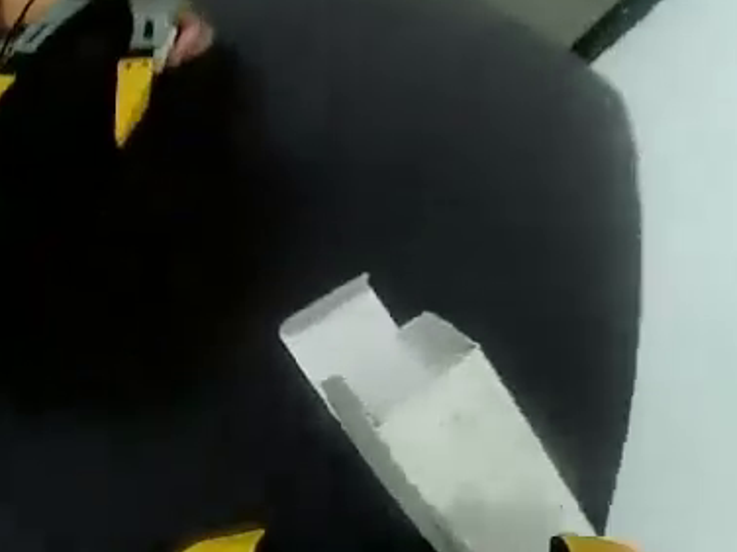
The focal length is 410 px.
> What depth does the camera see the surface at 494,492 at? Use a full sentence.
Relative to the camera, the surface at 494,492 sits at a depth of 16.6cm.
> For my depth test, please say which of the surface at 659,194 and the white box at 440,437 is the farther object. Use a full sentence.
Measured from the camera, the farther of the surface at 659,194 and the white box at 440,437 is the surface at 659,194.
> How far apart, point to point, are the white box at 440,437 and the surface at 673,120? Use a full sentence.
The vector from the white box at 440,437 to the surface at 673,120 has a length of 50.6cm.
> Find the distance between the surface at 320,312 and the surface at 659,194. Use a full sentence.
The distance from the surface at 320,312 to the surface at 659,194 is 40.5cm.
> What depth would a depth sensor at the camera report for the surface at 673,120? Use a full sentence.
The camera sees the surface at 673,120 at a depth of 40.0cm.
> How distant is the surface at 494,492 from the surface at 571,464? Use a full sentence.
A straight line from the surface at 571,464 to the surface at 494,492 would be 13.8cm long.
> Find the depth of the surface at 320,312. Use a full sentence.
The camera's distance to the surface at 320,312 comes out to 24.2cm.
